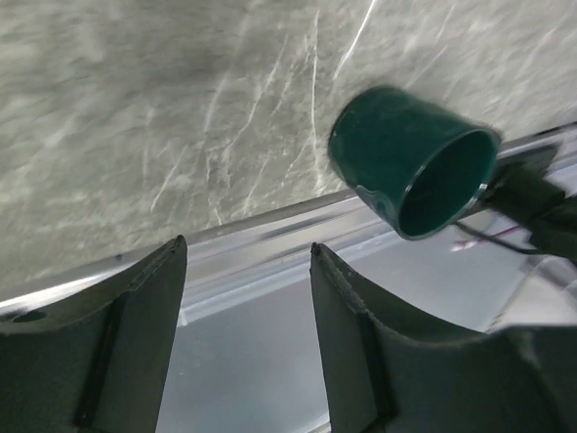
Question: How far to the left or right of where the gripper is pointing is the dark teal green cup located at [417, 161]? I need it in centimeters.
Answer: 9.8 cm to the right

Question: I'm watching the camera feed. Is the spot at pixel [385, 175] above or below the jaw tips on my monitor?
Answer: above

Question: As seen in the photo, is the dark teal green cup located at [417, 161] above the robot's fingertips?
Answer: yes

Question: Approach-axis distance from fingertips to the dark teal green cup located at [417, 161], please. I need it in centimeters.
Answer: 8.7 cm

